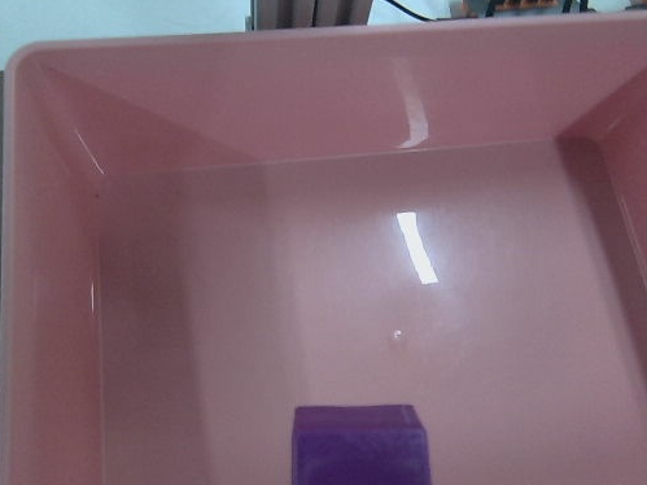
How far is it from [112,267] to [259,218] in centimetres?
8.2

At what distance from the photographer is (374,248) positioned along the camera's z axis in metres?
0.334

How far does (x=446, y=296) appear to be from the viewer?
329 mm

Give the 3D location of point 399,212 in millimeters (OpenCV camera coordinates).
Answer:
(43, -17, 343)

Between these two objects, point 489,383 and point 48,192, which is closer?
point 48,192

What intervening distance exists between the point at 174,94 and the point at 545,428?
0.819 feet

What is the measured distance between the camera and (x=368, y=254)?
33.3 centimetres

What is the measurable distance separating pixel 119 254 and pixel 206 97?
96mm

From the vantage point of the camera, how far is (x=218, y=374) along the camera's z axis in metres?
0.302

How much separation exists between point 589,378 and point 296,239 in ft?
0.570

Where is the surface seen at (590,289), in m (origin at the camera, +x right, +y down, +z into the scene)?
(0.150, 0.027, 0.341)

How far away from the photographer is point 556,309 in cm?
33.4

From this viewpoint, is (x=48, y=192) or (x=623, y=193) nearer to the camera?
(x=48, y=192)

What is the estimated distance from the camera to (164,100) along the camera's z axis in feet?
0.955

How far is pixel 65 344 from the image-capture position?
259 millimetres

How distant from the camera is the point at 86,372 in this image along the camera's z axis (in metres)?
0.279

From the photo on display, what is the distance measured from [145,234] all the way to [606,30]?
248 mm

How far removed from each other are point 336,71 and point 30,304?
0.540 ft

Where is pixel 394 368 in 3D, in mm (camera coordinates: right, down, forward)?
(37, 66, 312)

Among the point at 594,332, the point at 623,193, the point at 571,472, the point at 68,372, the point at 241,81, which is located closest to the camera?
the point at 68,372

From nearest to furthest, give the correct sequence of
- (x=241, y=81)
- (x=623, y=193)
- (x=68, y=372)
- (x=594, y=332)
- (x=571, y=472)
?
(x=68, y=372) < (x=241, y=81) < (x=571, y=472) < (x=594, y=332) < (x=623, y=193)

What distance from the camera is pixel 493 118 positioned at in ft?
1.090

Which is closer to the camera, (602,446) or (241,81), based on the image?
(241,81)
